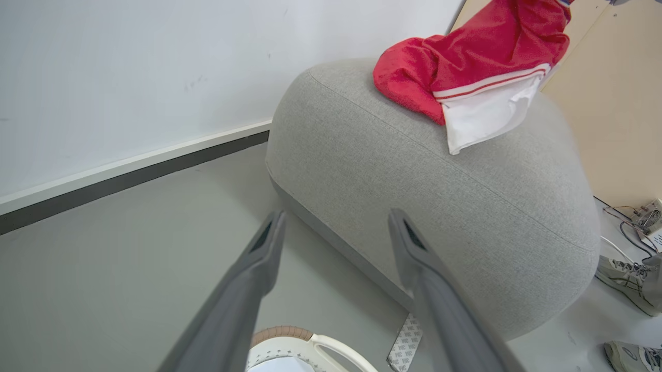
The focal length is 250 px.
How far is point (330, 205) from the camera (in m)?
0.445
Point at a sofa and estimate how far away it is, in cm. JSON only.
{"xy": [440, 206], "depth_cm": 33.9}
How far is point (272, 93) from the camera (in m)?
0.692
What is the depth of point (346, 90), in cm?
39.5
